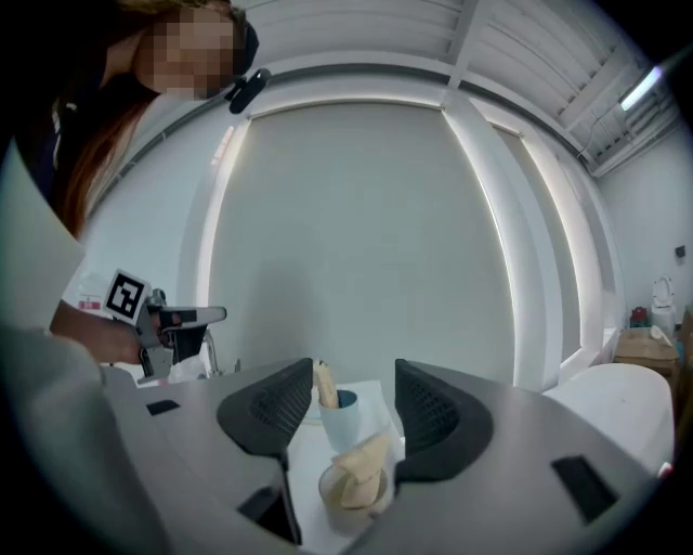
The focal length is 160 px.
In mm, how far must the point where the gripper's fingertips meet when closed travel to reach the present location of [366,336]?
562

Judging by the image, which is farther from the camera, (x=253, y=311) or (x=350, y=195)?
(x=350, y=195)

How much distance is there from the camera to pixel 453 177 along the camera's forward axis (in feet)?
2.546

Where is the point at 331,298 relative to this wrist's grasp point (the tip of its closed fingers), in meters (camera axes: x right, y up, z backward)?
(-0.059, -0.036, -0.552)

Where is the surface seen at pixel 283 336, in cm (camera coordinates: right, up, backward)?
(-26.9, -24.8, -63.1)

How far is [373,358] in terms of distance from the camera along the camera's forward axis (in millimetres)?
614

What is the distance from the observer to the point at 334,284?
669mm

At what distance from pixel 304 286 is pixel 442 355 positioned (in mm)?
659

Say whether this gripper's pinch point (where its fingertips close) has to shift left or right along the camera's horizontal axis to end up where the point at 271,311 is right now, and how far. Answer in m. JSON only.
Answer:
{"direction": "left", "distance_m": 0.319}

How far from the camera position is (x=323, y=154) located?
0.802 metres

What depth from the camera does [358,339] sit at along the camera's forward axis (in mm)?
628

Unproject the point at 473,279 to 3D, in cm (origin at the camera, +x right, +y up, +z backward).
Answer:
(60.0, -1.1, -67.3)

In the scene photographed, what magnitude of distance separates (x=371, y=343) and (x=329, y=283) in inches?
11.65

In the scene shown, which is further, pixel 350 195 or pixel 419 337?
pixel 350 195

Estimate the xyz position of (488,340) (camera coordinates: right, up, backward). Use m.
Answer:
(0.679, -0.310, -0.619)

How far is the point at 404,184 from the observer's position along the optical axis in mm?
760

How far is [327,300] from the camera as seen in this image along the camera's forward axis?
65.7 centimetres

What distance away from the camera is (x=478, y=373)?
1.920ft

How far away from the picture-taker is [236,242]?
0.711 metres

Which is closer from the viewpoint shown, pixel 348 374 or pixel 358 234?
pixel 348 374

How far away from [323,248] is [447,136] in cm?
121.9

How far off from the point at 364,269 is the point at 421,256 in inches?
10.50

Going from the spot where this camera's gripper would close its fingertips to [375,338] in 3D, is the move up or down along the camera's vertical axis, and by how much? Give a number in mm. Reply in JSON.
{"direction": "down", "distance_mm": 195}

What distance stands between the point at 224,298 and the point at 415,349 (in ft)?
2.894

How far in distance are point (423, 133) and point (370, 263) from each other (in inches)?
40.20
